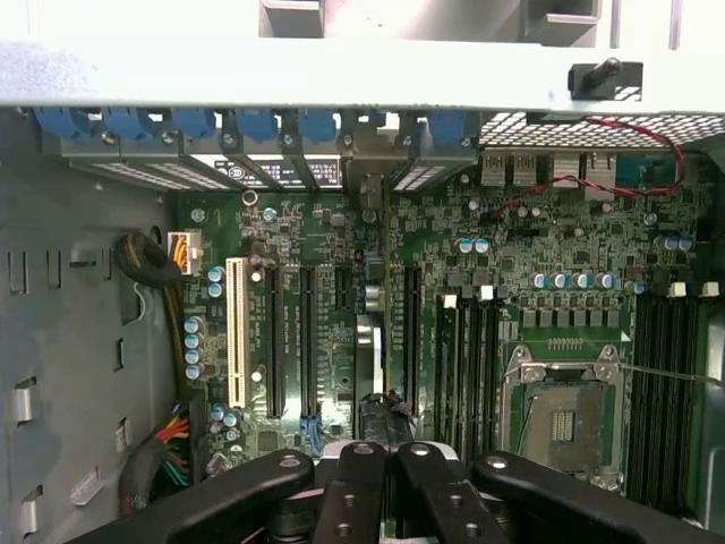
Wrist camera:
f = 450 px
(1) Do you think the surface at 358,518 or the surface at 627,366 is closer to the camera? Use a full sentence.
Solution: Of the two, the surface at 358,518 and the surface at 627,366, the one nearest the camera is the surface at 358,518.
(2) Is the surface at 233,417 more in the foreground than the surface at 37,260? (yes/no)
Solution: No
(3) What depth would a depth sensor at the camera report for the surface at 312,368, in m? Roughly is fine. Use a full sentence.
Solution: In camera coordinates, the surface at 312,368 has a depth of 0.27 m.
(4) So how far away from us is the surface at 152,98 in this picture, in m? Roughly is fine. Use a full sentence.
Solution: Along the camera's viewing axis, the surface at 152,98 is 0.11 m out.
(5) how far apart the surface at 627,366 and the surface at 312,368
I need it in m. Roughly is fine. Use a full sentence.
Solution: Between the surface at 627,366 and the surface at 312,368, the distance is 0.19 m.
